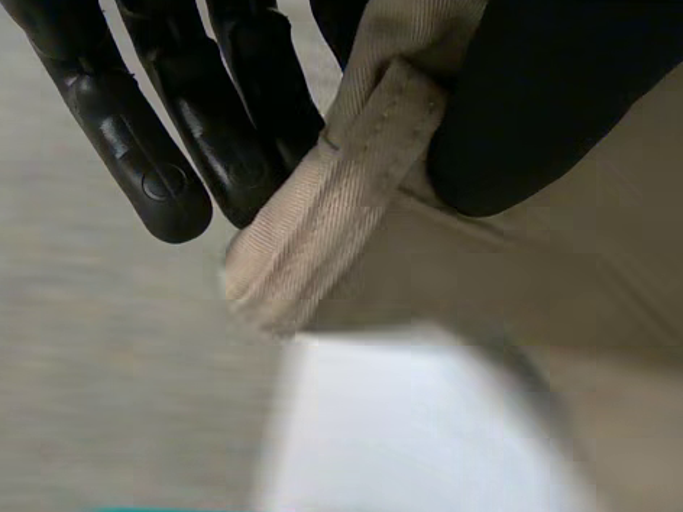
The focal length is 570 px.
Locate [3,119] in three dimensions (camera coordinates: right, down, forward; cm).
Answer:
(-28.7, -11.6, 46.5)

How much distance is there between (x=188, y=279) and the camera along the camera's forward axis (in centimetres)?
52.1

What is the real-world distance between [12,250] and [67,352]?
0.099 meters

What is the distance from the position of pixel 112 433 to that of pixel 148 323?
0.102 meters

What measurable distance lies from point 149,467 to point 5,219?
0.254 metres

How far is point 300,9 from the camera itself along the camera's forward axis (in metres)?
0.551

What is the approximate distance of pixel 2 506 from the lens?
47.4 cm

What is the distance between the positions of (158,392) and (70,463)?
9.4 cm

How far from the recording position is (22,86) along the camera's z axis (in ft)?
1.540

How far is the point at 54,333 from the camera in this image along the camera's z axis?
484 millimetres

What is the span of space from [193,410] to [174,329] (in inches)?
3.06

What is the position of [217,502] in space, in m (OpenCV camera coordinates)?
(-0.116, 0.231, 0.535)

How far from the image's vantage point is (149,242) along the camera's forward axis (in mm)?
508

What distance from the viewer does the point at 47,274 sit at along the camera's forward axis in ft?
1.576

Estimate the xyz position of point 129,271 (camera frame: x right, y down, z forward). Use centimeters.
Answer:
(-19.0, 1.3, 50.3)

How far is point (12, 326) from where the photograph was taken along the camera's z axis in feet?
1.549

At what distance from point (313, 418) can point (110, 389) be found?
0.183 meters

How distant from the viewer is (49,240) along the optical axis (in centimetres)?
48.0
